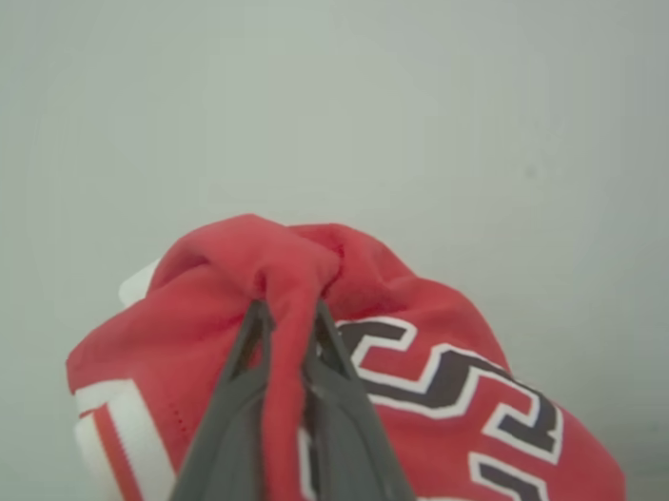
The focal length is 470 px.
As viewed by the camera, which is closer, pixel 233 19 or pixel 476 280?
pixel 233 19

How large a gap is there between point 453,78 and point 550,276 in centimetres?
21.7

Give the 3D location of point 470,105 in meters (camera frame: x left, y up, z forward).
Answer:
(-0.118, 0.127, 0.436)

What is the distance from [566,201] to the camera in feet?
1.535

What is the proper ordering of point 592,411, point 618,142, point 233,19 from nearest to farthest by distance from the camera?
point 233,19 → point 618,142 → point 592,411

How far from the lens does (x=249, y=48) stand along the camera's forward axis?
40.3 cm

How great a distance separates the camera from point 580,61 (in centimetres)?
43.5

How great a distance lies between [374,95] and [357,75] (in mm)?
23

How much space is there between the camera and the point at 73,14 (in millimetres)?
377

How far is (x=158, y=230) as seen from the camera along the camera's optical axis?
0.436 metres

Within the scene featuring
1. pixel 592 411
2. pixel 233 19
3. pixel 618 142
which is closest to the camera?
pixel 233 19

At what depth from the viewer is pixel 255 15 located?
0.397m

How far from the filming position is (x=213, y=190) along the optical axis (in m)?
0.432

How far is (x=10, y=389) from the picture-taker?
46.4 cm

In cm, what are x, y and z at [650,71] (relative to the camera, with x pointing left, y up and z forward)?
(-27.2, 15.4, 44.3)

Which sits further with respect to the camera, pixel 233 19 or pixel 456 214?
pixel 456 214

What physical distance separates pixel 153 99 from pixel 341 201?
0.195m

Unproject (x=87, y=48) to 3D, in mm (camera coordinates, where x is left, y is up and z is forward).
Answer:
(215, 177, 386)

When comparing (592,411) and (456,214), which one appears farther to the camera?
(592,411)

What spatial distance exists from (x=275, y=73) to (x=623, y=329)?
0.438 metres

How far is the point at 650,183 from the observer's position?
0.470 meters

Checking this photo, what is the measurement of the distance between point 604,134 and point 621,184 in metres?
0.052

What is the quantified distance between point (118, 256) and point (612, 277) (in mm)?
497
